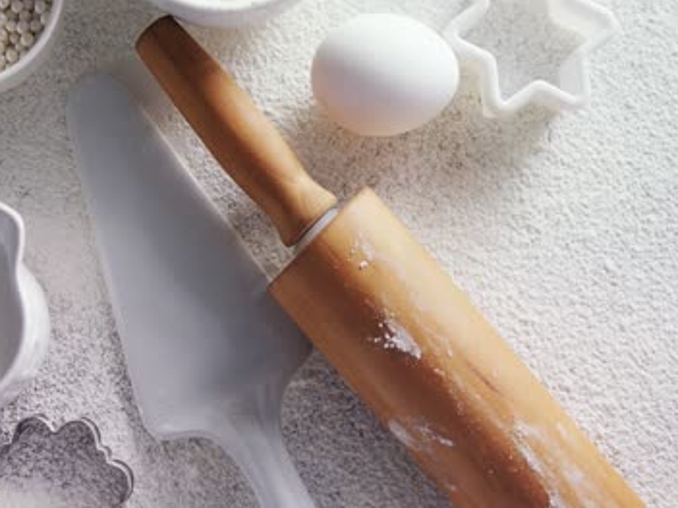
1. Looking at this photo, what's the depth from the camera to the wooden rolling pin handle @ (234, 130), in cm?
60.3 centimeters
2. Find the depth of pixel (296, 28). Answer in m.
0.653 meters
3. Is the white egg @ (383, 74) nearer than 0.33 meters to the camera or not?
No
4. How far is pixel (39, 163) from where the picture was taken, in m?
0.656 meters
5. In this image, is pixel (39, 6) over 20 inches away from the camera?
Yes
